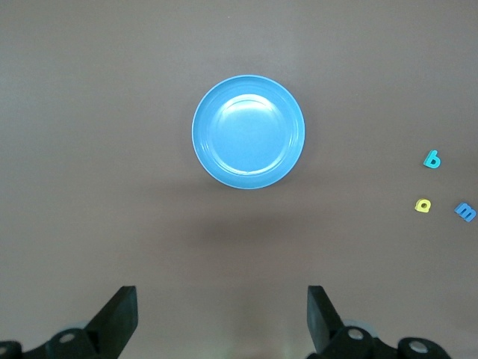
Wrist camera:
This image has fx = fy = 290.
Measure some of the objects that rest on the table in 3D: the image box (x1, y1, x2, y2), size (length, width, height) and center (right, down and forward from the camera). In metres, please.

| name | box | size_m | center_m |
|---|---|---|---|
| blue plate | [192, 75, 305, 189] | [0.193, 0.192, 0.019] | [0.016, -0.082, 0.520] |

